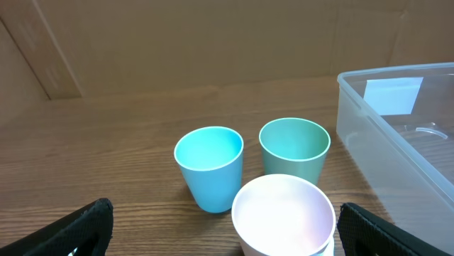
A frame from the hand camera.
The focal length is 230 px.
[request] With x increasing to the right across the image, is the x-coordinate of the blue cup seen at (208,148) less than that of the pink cup seen at (282,210)?
[reply] yes
[request] To extend this photo's scene beyond the pink cup seen at (282,210), continuing away from the gripper, should I add canvas on the left or right edge?
[reply] right
[request] Putting the green cup seen at (295,141) and the blue cup seen at (208,148) in a lunchbox without changing their sideways order in the image, on which side does the green cup seen at (295,141) end up: right or left?
[reply] right
